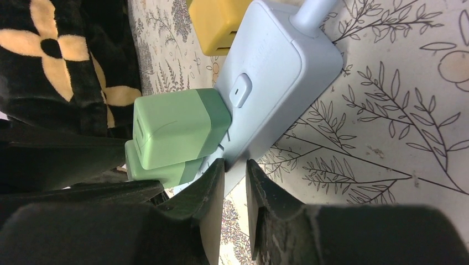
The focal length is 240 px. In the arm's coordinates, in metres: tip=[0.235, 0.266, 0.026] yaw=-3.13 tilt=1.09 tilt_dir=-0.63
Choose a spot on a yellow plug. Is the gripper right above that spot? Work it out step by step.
Yellow plug: pixel (217, 15)
Going straight down, the gripper lands at: (235, 164)
Offset right in the image: about -0.010 m
Offset up in the image: about 0.085 m
Image right, in the arm's axes = (cos(yaw), sin(yaw)) = (cos(-3.13), sin(-3.13)) = (-1.000, -0.012)
Image up, in the arm's axes = (-sin(yaw), cos(yaw)) = (0.012, -1.000)
Move = offset right * image right + offset up * image up = -0.010 * (-1.000, -0.012) + 0.085 * (0.012, -1.000) = (0.011, -0.085) m
New position = tip + move = (0.235, 0.266) + (0.011, -0.085) = (0.246, 0.181) m
Length of the move = sqrt(0.011^2 + (-0.085)^2) = 0.086 m
Lined up (within 0.02 m)? 0.086 >= 0.02, so no
